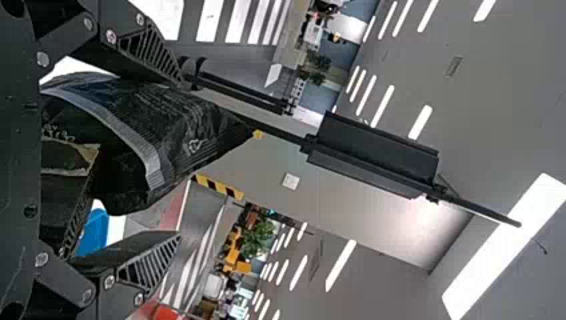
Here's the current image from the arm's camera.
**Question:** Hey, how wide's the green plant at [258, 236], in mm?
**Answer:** 736 mm

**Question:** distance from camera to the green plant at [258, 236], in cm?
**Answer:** Roughly 836.4 cm from the viewpoint.

